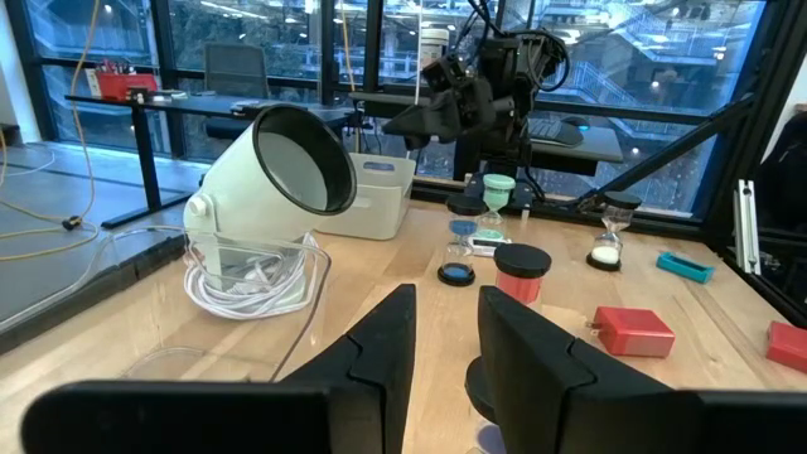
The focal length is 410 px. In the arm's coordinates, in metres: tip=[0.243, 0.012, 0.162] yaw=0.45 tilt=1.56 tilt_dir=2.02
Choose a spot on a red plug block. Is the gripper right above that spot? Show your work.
Red plug block: pixel (634, 334)
Spot straight below the gripper: below the image
Offset right in the image ~ 0.215 m
Offset up in the image ~ 0.220 m
Image right, in the arm's axes = (cos(yaw), sin(yaw)) = (cos(0.45), sin(0.45)) = (0.900, 0.435)
Image up, in the arm's axes = (-sin(yaw), cos(yaw)) = (-0.435, 0.900)
Move = offset right * image right + offset up * image up = 0.215 * (0.900, 0.435) + 0.220 * (-0.435, 0.900) = (0.098, 0.292) m
Target = tip + move = (0.243, 0.012) + (0.098, 0.292) = (0.341, 0.304) m
Distance to move = sqrt(0.098**2 + 0.292**2) = 0.308 m
Lined up (within 0.02 m)? 0.308 >= 0.02, so no
